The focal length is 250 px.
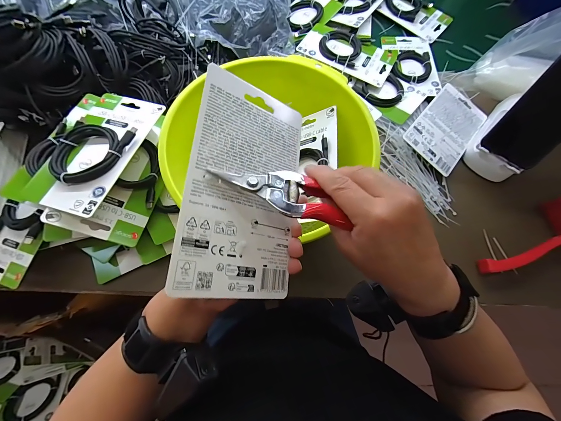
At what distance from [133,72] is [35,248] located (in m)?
0.295

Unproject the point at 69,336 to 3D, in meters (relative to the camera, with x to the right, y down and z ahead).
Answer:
(-0.514, 0.307, 0.599)

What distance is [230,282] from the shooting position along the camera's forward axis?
0.182 m

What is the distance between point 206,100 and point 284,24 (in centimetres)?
42.0

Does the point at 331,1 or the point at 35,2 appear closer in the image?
the point at 35,2

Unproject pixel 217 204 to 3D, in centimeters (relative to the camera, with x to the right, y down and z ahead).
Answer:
(-4.8, -0.5, 18.5)

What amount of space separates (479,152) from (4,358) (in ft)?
3.521

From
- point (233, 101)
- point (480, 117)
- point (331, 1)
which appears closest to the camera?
point (233, 101)

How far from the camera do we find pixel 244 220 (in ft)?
0.644

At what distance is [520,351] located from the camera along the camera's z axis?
0.939 meters

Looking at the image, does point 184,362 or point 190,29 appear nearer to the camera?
point 184,362

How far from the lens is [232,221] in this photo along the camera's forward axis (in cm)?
19.0

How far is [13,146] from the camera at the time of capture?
398mm

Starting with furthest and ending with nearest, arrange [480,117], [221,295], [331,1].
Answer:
1. [331,1]
2. [480,117]
3. [221,295]

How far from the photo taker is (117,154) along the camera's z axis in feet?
0.992

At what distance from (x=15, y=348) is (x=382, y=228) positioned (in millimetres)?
859

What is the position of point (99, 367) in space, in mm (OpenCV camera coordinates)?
(-164, 142, 223)

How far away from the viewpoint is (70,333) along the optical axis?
602 millimetres

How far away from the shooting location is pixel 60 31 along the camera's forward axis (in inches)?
13.77

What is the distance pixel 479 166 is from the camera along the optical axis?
420mm

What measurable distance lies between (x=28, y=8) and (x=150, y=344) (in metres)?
0.513

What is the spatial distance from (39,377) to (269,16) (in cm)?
86.5

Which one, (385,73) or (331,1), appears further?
(331,1)
